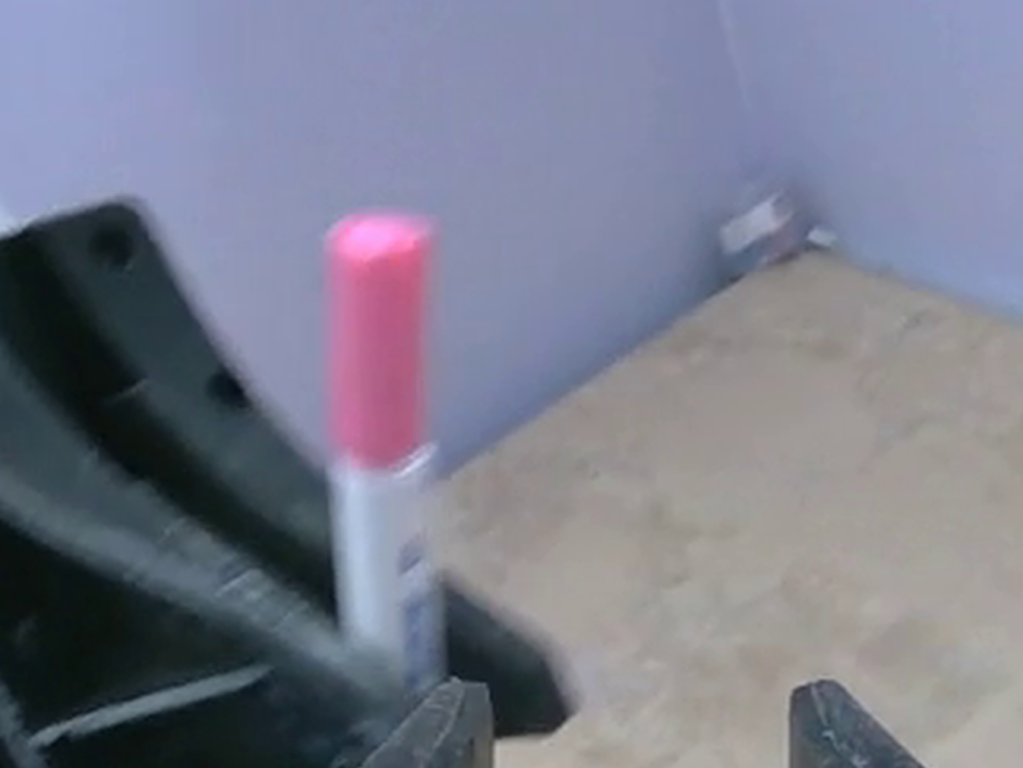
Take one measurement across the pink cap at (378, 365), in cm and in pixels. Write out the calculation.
Real span ≈ 3.2 cm
Opposite edges: (378, 216), (378, 466)
Span in pixels = 466 − 216 = 250 px
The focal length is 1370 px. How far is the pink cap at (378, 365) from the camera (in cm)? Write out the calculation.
Distance from the camera = focal length × real span ÷ span in pixels = 1370 × 3.2 ÷ 250 = 17.5 cm
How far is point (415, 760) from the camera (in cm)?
11.6
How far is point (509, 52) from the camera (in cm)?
83.3
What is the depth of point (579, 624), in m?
0.724
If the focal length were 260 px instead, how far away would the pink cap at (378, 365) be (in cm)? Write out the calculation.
Distance from the camera = focal length × real span ÷ span in pixels = 260 × 3.2 ÷ 250 = 3.3 cm
